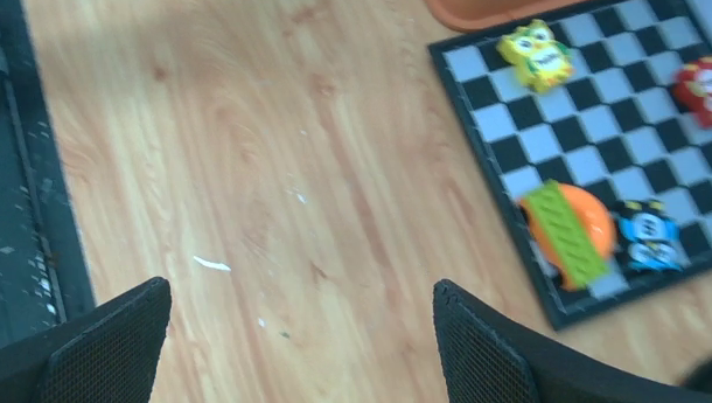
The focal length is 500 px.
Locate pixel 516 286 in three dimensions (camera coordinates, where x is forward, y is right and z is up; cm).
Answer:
(50.1, 15.7, -8.4)

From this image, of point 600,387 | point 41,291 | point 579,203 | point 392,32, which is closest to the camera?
point 600,387

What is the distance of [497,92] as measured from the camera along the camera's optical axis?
0.54 metres

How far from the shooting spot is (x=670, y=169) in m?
0.54

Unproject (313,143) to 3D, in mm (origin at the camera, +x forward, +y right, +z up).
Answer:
(515, -44, 59)

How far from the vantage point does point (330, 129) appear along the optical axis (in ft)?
1.72

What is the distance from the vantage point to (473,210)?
1.698 ft

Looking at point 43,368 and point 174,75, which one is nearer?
point 43,368

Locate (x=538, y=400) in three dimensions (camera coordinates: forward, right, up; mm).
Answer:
(78, 28, -31)

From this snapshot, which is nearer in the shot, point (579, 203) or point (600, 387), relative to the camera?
point (600, 387)

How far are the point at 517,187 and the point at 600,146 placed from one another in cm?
10.4

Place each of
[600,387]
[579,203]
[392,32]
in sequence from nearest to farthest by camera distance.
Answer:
[600,387] → [579,203] → [392,32]

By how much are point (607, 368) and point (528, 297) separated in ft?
1.44

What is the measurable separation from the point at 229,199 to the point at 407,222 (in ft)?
0.58

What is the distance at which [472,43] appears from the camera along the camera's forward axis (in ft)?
1.81

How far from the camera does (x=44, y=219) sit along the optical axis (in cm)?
45.8

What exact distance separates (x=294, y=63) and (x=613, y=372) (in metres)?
0.50

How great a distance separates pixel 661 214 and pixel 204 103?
1.520 feet

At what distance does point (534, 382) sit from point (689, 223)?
1.766 ft

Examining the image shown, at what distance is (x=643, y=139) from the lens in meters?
0.55

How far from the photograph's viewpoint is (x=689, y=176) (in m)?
0.54

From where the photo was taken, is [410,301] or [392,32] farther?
[392,32]

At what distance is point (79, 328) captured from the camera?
98 mm
